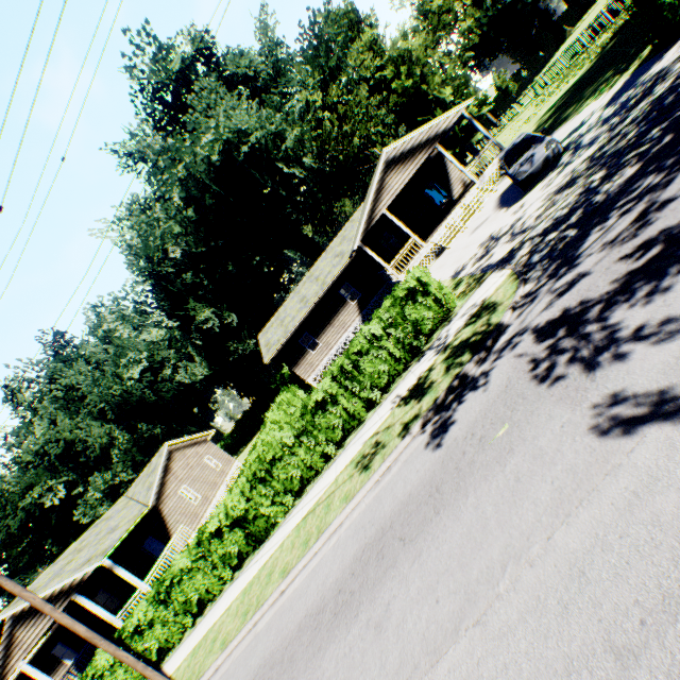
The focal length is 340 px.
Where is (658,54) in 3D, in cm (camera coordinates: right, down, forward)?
(1135, -1017, 1212)

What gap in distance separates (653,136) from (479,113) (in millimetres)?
41618

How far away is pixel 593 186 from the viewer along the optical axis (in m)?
9.15

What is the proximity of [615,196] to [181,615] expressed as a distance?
1888 centimetres

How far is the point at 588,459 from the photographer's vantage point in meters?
4.18

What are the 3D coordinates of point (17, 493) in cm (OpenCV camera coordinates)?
(-5385, 2564, 5678)

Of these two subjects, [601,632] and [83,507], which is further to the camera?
[83,507]

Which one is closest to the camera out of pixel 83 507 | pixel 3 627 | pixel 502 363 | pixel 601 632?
pixel 601 632

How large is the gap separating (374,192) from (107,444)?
190ft

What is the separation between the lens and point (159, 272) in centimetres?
3691

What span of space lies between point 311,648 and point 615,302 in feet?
26.4

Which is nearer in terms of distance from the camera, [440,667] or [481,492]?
[440,667]

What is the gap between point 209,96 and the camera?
37406 mm

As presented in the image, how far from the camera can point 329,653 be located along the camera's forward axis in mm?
5703

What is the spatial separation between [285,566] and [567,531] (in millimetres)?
7925

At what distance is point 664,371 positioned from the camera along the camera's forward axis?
4.11 m

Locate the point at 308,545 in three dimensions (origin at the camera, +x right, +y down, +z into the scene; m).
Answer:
(-0.83, 5.41, 8.95)

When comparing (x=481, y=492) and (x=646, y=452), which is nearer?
(x=646, y=452)

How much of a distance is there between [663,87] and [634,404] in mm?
11137

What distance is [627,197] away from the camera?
7434 millimetres

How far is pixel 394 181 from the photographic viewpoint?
21.0 m

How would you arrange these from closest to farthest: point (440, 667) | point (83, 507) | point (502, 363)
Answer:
point (440, 667) < point (502, 363) < point (83, 507)

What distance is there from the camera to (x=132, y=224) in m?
46.2
